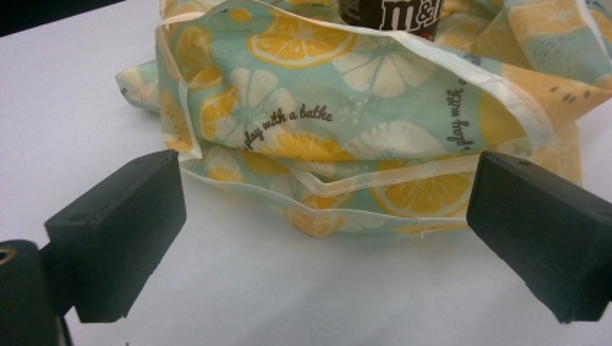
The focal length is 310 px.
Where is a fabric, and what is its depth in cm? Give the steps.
Position in the image: (332, 118)
Endpoints: (162, 118), (576, 118)
Span in pixels = 576 - 162 = 414 px
Physical span ≈ 17.9 cm
Distance from the camera = focal length * physical span / span in pixels = 310 * 17.9 / 414 = 13.4 cm
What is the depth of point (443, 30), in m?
0.239
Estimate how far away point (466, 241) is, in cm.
13.6
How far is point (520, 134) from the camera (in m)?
0.106
